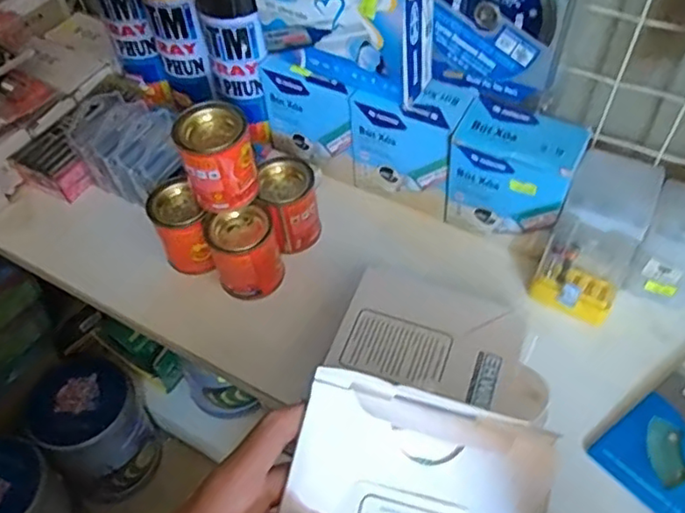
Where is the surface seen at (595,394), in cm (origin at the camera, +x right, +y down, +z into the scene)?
(18.8, 10.3, 45.8)

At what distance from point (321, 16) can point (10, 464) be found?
1.822ft

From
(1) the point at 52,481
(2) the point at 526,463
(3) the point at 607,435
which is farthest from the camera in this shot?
(1) the point at 52,481

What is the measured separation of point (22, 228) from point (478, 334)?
17.50 inches

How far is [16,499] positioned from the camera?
63.3 cm

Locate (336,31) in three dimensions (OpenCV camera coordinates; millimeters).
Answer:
(-4, -173, 474)

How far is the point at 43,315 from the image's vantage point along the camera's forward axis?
66.5cm

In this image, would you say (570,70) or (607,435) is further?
(570,70)

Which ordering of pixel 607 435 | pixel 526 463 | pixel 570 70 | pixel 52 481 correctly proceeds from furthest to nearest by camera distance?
1. pixel 52 481
2. pixel 570 70
3. pixel 607 435
4. pixel 526 463

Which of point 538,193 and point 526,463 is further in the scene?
point 538,193

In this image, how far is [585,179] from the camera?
18.79 inches

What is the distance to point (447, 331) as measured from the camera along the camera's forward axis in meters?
0.458

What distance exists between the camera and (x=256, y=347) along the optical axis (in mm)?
709

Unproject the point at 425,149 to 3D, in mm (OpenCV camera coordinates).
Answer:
(69, -89, 511)

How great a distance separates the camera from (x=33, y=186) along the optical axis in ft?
2.038

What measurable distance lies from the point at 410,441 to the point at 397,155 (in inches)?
11.07

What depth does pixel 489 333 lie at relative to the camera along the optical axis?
1.486ft

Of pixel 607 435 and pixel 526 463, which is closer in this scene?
pixel 526 463

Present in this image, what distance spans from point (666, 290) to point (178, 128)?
396mm

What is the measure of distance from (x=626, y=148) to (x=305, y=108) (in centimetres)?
27.9

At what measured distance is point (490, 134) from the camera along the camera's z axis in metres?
0.473

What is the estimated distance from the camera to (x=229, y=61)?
1.789ft

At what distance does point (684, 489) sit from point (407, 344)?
201 mm
